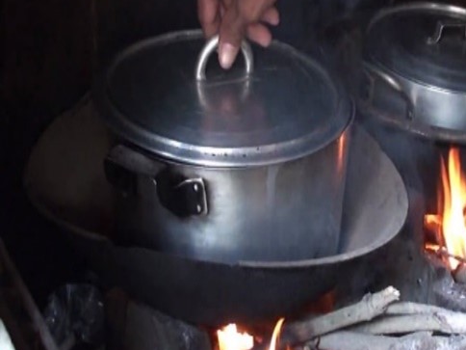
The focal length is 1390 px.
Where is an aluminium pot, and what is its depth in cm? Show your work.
Position in the image: (224, 150)
Edge pixels: (93, 98), (342, 197)
Size in pixels = √((342 - 93)² + (197 - 98)²) = 268 px
Physical size ≈ 27.7 cm
Distance = focal length × physical size / size in pixels = 1390 × 27.7 / 268 = 143.7 cm
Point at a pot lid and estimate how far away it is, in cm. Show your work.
Position in the image: (221, 102)
Edge pixels: (94, 91), (350, 114)
Size in pixels = √((350 - 94)² + (114 - 91)²) = 257 px
Physical size ≈ 27.3 cm
Distance = focal length × physical size / size in pixels = 1390 × 27.3 / 257 = 147.7 cm
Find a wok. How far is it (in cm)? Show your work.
Position in the image: (192, 280)
Edge pixels: (33, 204), (388, 242)
Size in pixels = √((388 - 33)² + (242 - 204)²) = 357 px
Physical size ≈ 38.1 cm
Distance = focal length × physical size / size in pixels = 1390 × 38.1 / 357 = 148.3 cm
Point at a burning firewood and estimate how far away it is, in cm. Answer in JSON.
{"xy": [311, 330], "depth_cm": 161.5}
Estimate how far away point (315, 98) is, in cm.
153.1
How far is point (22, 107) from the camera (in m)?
1.671
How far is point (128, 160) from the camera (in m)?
1.378
